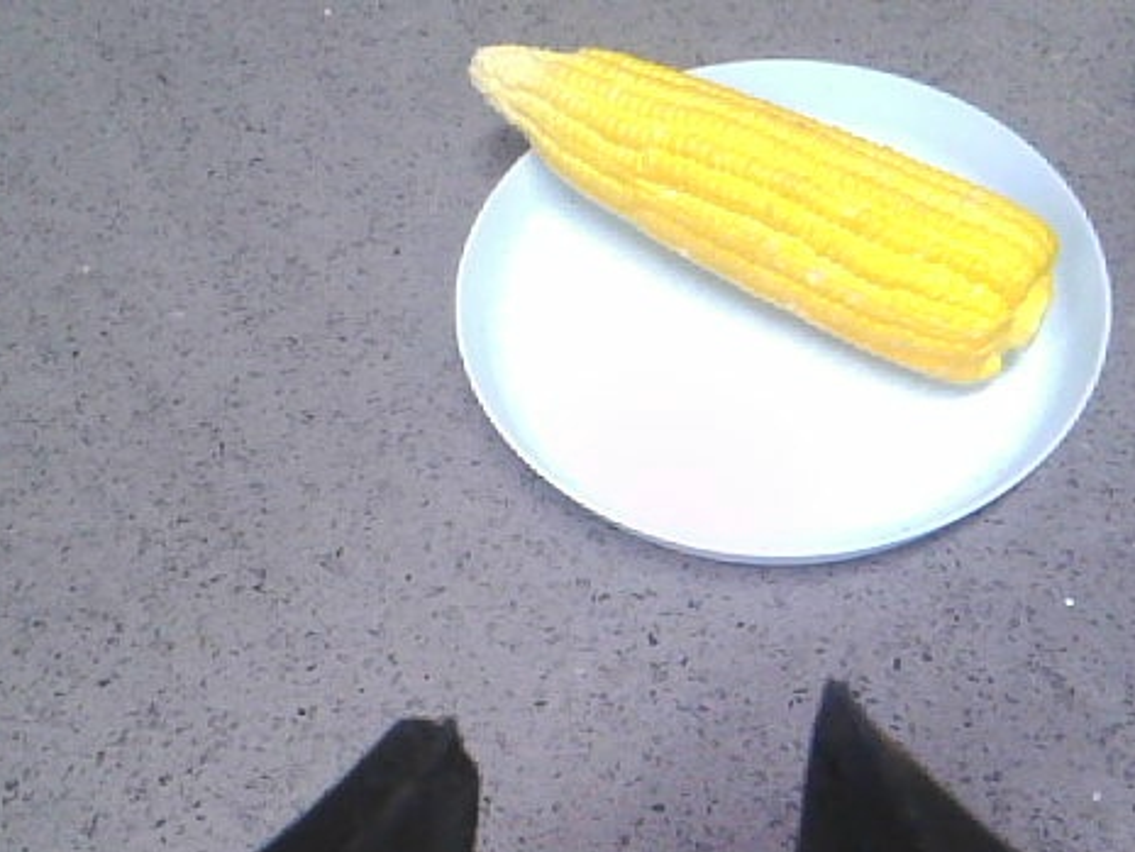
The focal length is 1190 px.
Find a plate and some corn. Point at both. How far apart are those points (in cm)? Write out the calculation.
Plate: pixel (721, 428), depth ≈ 33.6 cm
Corn: pixel (894, 255), depth ≈ 31.1 cm
Offset across the image ≈ 6.1 cm
Depth offset = 33.6 - 31.1 = 2.5 cm
Total distance = sqrt(offset across the image^2 + depth offset^2) = sqrt(6.1^2 + 2.5^2) = 6.6 cm
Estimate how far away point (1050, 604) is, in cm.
30.5
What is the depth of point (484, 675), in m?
0.305
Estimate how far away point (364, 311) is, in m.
0.372
